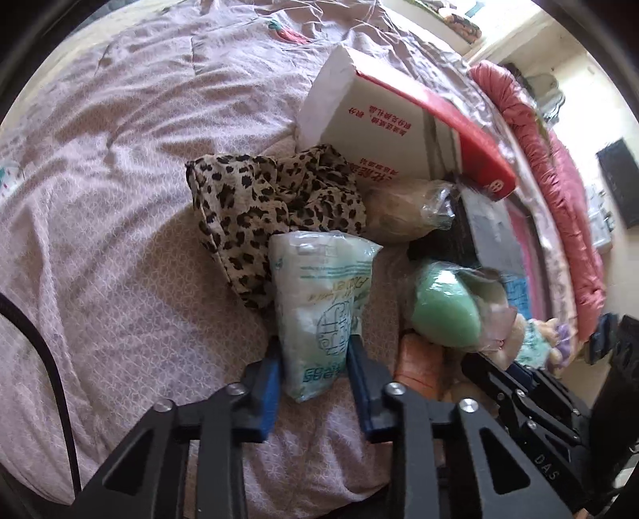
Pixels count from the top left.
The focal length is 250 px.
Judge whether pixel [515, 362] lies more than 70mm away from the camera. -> yes
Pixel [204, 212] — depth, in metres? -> 0.096m
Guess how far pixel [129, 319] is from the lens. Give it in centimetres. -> 8.7cm
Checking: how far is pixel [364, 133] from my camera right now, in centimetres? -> 12.0cm
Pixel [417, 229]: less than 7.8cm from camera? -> no
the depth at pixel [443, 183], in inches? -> 5.1in
